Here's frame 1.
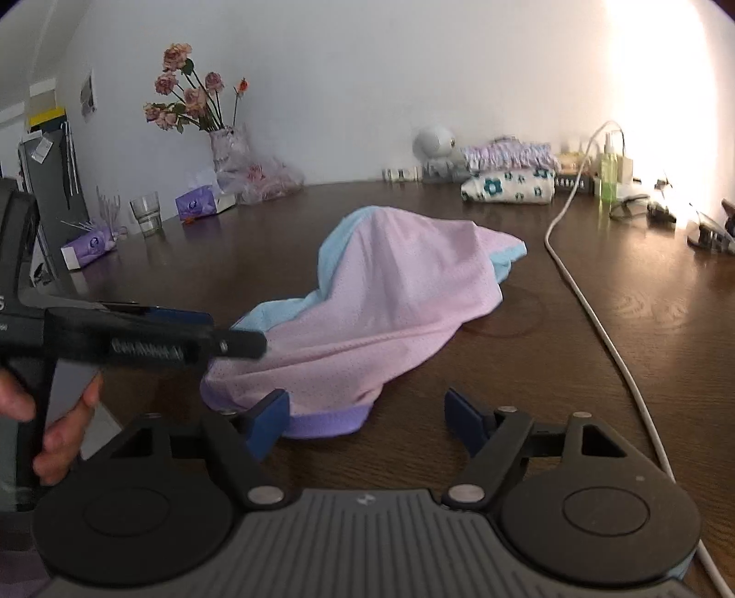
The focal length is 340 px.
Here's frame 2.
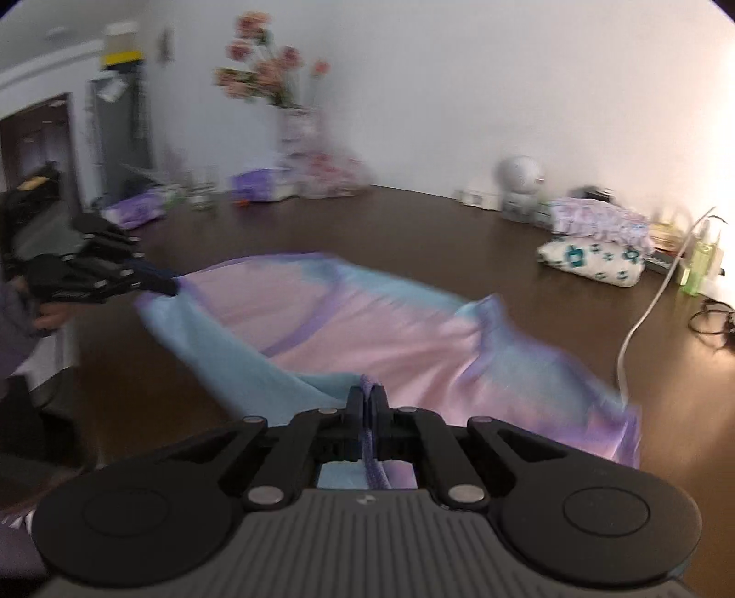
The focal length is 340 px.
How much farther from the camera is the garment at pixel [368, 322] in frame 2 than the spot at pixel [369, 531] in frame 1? 27.1 centimetres
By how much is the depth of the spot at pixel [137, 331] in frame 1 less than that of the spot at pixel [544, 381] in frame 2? 10.9 centimetres
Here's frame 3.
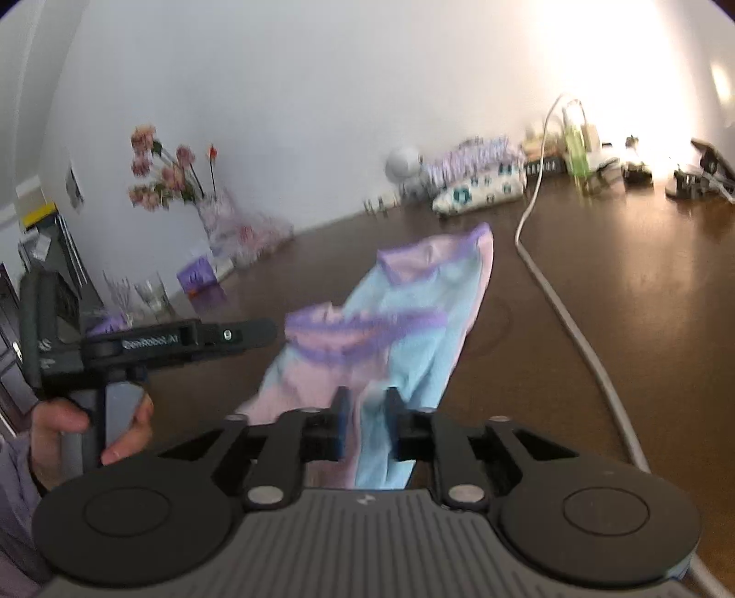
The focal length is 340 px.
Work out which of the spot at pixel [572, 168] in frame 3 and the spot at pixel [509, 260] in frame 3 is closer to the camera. the spot at pixel [509, 260] in frame 3
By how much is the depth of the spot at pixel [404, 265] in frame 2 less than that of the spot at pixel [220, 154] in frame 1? 52.0 centimetres
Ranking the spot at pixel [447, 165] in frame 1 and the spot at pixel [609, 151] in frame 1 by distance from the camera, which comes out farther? the spot at pixel [447, 165] in frame 1
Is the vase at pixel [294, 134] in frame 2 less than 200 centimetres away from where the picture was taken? yes
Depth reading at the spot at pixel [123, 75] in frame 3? 93.6 centimetres
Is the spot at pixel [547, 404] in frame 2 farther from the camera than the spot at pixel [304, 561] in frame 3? yes
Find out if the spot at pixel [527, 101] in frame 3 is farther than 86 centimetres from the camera no
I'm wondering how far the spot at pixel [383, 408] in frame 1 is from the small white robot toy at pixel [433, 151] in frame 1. 69.4 centimetres
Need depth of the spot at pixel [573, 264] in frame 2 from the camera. 40.0 centimetres
